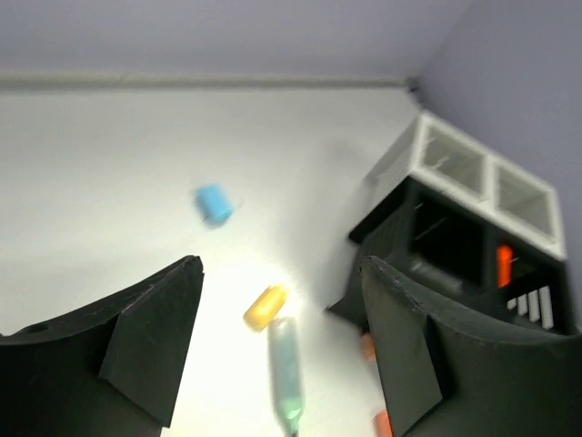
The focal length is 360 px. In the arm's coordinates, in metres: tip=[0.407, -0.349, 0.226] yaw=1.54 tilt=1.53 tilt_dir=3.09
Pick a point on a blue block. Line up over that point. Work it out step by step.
Blue block: pixel (214, 203)
Where the gripper would land: (201, 375)
Gap right in the picture: about -0.014 m (measured parallel to the ground, though from here the point appears right of the landing spot)
Gap up in the picture: about 0.165 m
Picture right, in the arm's axes = (cos(yaw), sin(yaw)) = (cos(1.54), sin(1.54)) = (0.031, 1.000)
Picture up, in the arm's axes = (-sin(yaw), cos(yaw)) = (-1.000, 0.031)
Move = gap right * picture right + gap up * picture up = -0.014 * (0.031, 1.000) + 0.165 * (-1.000, 0.031) = (-0.165, -0.009) m
Target = tip + move = (0.407, -0.349) + (-0.165, -0.009) = (0.242, -0.358) m
Length of the move = sqrt((-0.165)^2 + (-0.009)^2) = 0.165 m
Lined up to begin with (within 0.02 m)? 0.165 >= 0.02, so no
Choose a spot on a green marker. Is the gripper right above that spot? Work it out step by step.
Green marker: pixel (285, 370)
Where the gripper would land: (201, 375)
Gap right in the picture: about 0.077 m
Gap up in the picture: about 0.009 m
Picture right, in the arm's axes = (cos(yaw), sin(yaw)) = (cos(1.54), sin(1.54)) = (0.031, 1.000)
Picture up, in the arm's axes = (-sin(yaw), cos(yaw)) = (-1.000, 0.031)
Move = gap right * picture right + gap up * picture up = 0.077 * (0.031, 1.000) + 0.009 * (-1.000, 0.031) = (-0.007, 0.077) m
Target = tip + move = (0.407, -0.349) + (-0.007, 0.077) = (0.400, -0.272) m
Length of the move = sqrt((-0.007)^2 + 0.077^2) = 0.077 m
Lined up (within 0.02 m)? 0.077 >= 0.02, so no
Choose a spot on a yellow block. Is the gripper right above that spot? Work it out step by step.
Yellow block: pixel (265, 307)
Where the gripper would land: (201, 375)
Gap right in the picture: about 0.050 m
Gap up in the picture: about 0.061 m
Picture right, in the arm's axes = (cos(yaw), sin(yaw)) = (cos(1.54), sin(1.54)) = (0.031, 1.000)
Picture up, in the arm's axes = (-sin(yaw), cos(yaw)) = (-1.000, 0.031)
Move = gap right * picture right + gap up * picture up = 0.050 * (0.031, 1.000) + 0.061 * (-1.000, 0.031) = (-0.059, 0.052) m
Target = tip + move = (0.407, -0.349) + (-0.059, 0.052) = (0.348, -0.297) m
Length of the move = sqrt((-0.059)^2 + 0.052^2) = 0.079 m
Lined up (within 0.02 m)? 0.079 >= 0.02, so no
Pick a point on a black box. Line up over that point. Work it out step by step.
Black box: pixel (386, 238)
Where the gripper would land: (201, 375)
Gap right in the picture: about 0.134 m
Gap up in the picture: about 0.103 m
Picture right, in the arm's axes = (cos(yaw), sin(yaw)) = (cos(1.54), sin(1.54)) = (0.031, 1.000)
Picture up, in the arm's axes = (-sin(yaw), cos(yaw)) = (-1.000, 0.031)
Move = gap right * picture right + gap up * picture up = 0.134 * (0.031, 1.000) + 0.103 * (-1.000, 0.031) = (-0.099, 0.137) m
Target = tip + move = (0.407, -0.349) + (-0.099, 0.137) = (0.308, -0.212) m
Length of the move = sqrt((-0.099)^2 + 0.137^2) = 0.169 m
Lined up to begin with (within 0.02 m)? 0.169 >= 0.02, so no
